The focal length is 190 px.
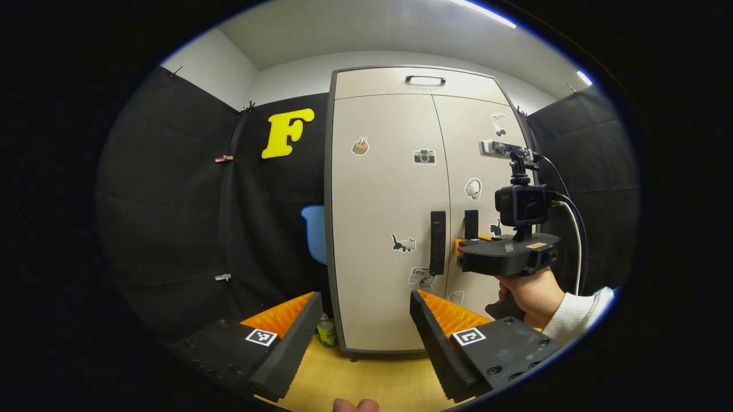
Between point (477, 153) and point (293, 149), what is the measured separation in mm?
779

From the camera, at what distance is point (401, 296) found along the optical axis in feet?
1.284

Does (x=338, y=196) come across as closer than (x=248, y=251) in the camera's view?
Yes

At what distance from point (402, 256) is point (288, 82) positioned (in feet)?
4.451

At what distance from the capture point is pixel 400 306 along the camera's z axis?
0.393m

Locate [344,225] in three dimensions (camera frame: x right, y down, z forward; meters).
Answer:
(-0.044, 0.040, 0.400)

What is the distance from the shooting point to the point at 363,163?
1.297 feet

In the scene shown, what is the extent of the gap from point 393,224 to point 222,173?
3.076ft

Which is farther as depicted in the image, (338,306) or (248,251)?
(248,251)

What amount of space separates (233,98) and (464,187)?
1403 millimetres

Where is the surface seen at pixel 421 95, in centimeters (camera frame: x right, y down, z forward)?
(15.2, -34.3, 38.3)

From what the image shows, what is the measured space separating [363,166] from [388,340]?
545 mm

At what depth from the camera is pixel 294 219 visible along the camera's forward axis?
79.7 centimetres

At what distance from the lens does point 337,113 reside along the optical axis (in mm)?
407

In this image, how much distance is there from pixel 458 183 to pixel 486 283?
301 millimetres

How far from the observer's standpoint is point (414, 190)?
0.383 metres

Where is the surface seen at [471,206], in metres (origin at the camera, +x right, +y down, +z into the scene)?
(0.242, -0.008, 0.364)

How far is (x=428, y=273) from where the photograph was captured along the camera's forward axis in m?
0.381

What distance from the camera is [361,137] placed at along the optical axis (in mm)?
397

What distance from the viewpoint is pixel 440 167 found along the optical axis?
0.375m

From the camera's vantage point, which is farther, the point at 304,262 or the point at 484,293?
the point at 304,262
